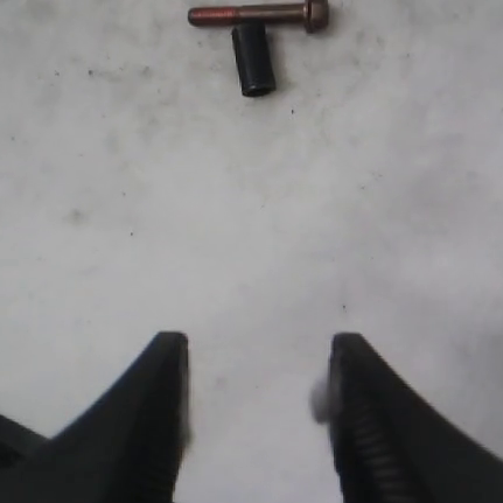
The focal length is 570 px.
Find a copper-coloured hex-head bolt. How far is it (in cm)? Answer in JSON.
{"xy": [309, 13], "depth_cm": 28.1}
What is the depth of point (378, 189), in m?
0.283
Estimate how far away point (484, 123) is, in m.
0.274
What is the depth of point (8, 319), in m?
0.324
